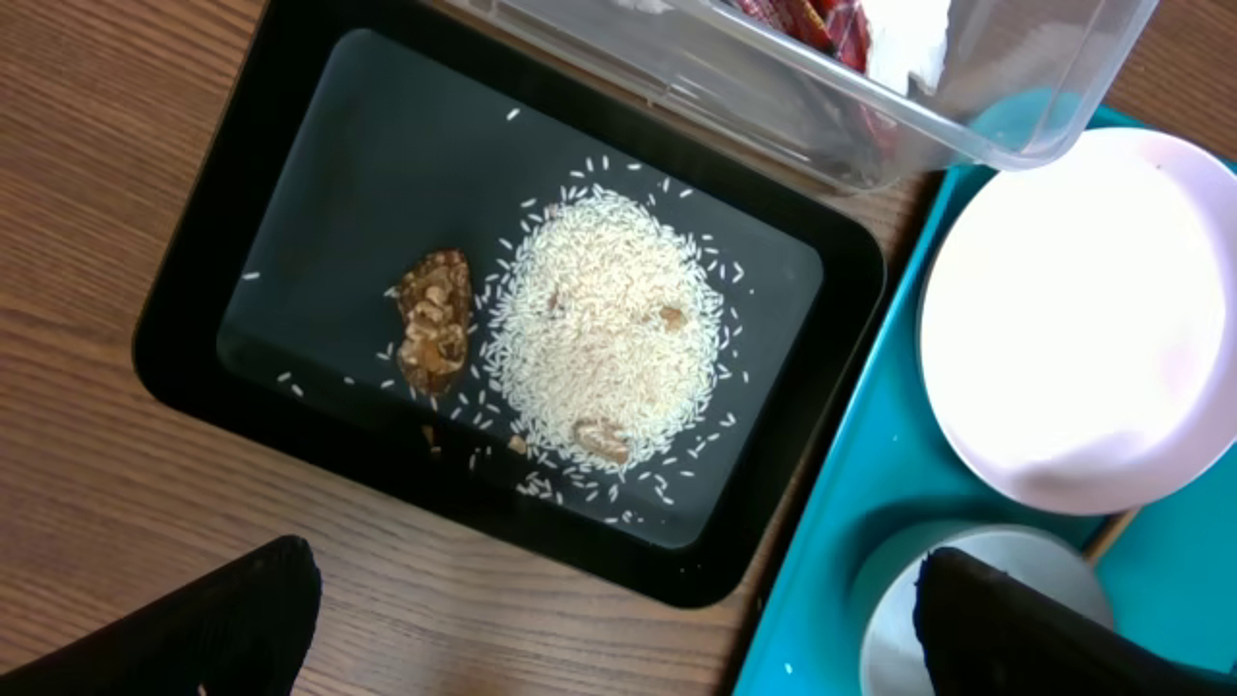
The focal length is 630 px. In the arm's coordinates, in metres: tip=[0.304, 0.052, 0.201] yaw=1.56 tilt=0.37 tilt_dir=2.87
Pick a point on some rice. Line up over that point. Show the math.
Rice: pixel (607, 269)
Where the gripper would land: (575, 378)
Offset right in the image ≈ 0.014 m
Offset up in the image ≈ 0.051 m
Image right, in the arm's axes = (cos(yaw), sin(yaw)) = (cos(1.56), sin(1.56)) = (0.011, 1.000)
Image up, in the arm's axes = (-sin(yaw), cos(yaw)) = (-1.000, 0.011)
Move = offset right · image right + offset up · image up = 0.014 · (0.011, 1.000) + 0.051 · (-1.000, 0.011) = (-0.051, 0.015) m
New position = tip + move = (0.304, 0.052) + (-0.051, 0.015) = (0.253, 0.067) m
Distance to move = √((-0.051)² + 0.015²) = 0.053 m
Lined up already (within 0.02 m)? 0.053 ≥ 0.02, so no
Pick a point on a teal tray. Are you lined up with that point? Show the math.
Teal tray: pixel (895, 482)
Where the gripper would land: (575, 378)
Offset right in the image ≈ 0.164 m
Offset up in the image ≈ -0.054 m
Image right, in the arm's axes = (cos(yaw), sin(yaw)) = (cos(1.56), sin(1.56)) = (0.011, 1.000)
Image up, in the arm's axes = (-sin(yaw), cos(yaw)) = (-1.000, 0.011)
Move = offset right · image right + offset up · image up = 0.164 · (0.011, 1.000) + (-0.054) · (-1.000, 0.011) = (0.056, 0.163) m
New position = tip + move = (0.304, 0.052) + (0.056, 0.163) = (0.360, 0.215) m
Distance to move = √(0.056² + 0.163²) = 0.172 m
Lined up (within 0.02 m)? 0.172 ≥ 0.02, so no
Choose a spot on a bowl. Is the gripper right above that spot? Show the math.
Bowl: pixel (1079, 316)
Where the gripper would land: (575, 378)
Offset right in the image ≈ 0.255 m
Offset up in the image ≈ 0.032 m
Image right, in the arm's axes = (cos(yaw), sin(yaw)) = (cos(1.56), sin(1.56)) = (0.011, 1.000)
Image up, in the arm's axes = (-sin(yaw), cos(yaw)) = (-1.000, 0.011)
Move = offset right · image right + offset up · image up = 0.255 · (0.011, 1.000) + 0.032 · (-1.000, 0.011) = (-0.029, 0.255) m
New position = tip + move = (0.304, 0.052) + (-0.029, 0.255) = (0.275, 0.307) m
Distance to move = √((-0.029)² + 0.255²) = 0.257 m
Lined up (within 0.02 m)? 0.257 ≥ 0.02, so no
